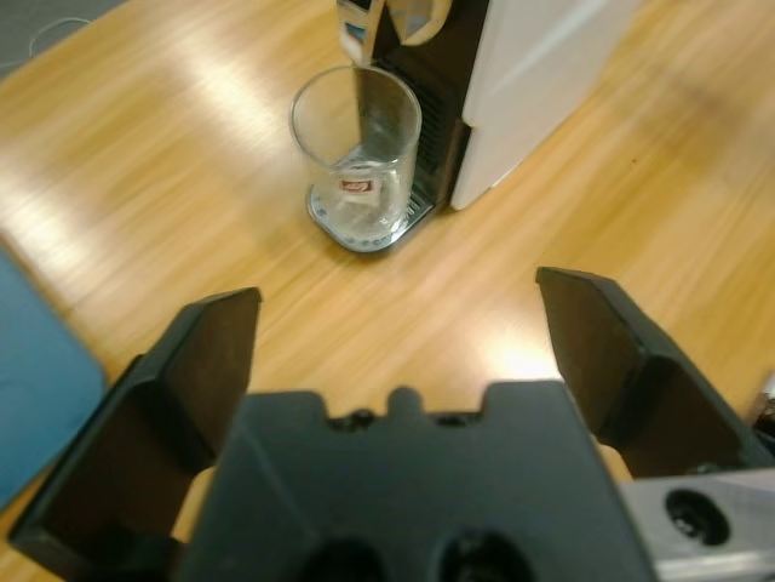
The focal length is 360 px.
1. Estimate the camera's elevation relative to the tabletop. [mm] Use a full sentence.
The lens's height over the tabletop is 271 mm.
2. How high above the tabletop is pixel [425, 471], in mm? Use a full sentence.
Pixel [425, 471] is 221 mm above the tabletop.
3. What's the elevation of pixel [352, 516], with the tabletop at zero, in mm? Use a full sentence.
Measured up from the tabletop, pixel [352, 516] is at 224 mm.
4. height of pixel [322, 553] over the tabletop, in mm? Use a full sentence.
Pixel [322, 553] is 225 mm above the tabletop.
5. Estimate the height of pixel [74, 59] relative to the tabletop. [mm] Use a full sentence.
Measured up from the tabletop, pixel [74, 59] is at 0 mm.
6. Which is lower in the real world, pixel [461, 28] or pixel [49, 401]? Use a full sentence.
The one that's lower is pixel [49, 401].
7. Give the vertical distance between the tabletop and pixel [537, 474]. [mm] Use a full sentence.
Measured up from the tabletop, pixel [537, 474] is at 223 mm.
